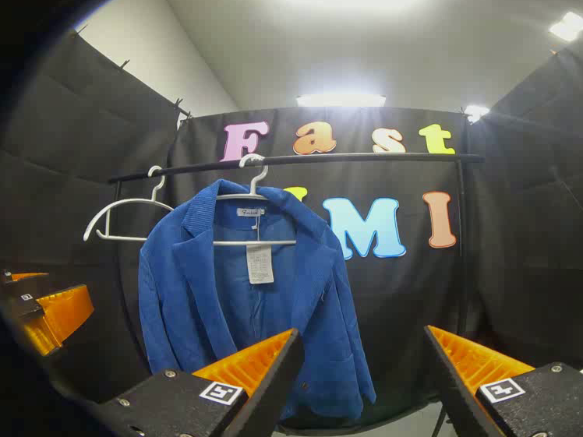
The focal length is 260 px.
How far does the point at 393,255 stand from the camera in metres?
0.945

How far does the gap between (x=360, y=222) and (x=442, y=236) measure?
1.221ft

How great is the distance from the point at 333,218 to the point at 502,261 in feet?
2.494

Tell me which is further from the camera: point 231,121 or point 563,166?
point 231,121

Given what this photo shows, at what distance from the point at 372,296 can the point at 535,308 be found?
65.3 centimetres

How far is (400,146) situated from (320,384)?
3.982 feet

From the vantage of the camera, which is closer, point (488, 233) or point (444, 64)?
point (488, 233)

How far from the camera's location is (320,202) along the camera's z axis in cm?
111.3

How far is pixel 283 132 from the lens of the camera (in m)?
1.300

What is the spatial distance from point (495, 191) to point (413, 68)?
7.306 feet

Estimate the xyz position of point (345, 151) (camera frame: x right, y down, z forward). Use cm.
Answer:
(25.9, -38.3, 119.3)

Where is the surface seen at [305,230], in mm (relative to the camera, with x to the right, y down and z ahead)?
(26, 26, 465)

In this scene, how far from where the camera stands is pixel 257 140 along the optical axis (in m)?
1.309

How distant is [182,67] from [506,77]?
365.6 centimetres

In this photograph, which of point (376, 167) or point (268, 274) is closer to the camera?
point (268, 274)

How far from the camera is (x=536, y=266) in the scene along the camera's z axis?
0.530m

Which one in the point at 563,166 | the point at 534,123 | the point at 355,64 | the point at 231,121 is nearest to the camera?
the point at 563,166

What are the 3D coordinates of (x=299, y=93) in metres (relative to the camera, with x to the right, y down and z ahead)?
(0.000, -1.785, 2.818)

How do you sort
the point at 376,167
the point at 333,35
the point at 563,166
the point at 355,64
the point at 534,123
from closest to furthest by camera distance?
1. the point at 563,166
2. the point at 534,123
3. the point at 376,167
4. the point at 333,35
5. the point at 355,64

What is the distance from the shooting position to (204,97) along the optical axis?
8.535 ft

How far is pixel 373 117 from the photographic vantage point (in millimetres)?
1245

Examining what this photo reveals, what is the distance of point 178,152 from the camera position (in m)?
1.364

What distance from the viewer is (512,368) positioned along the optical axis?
0.187 ft
